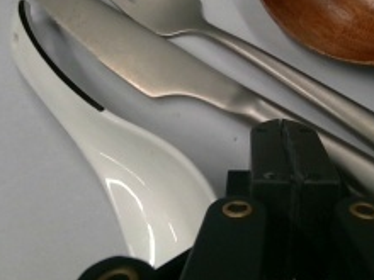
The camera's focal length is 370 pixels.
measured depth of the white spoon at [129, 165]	10.7 cm.
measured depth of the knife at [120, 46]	14.3 cm.
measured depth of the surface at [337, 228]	6.4 cm.
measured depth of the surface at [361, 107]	11.0 cm.
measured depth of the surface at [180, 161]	9.7 cm.
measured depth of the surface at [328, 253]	6.9 cm.
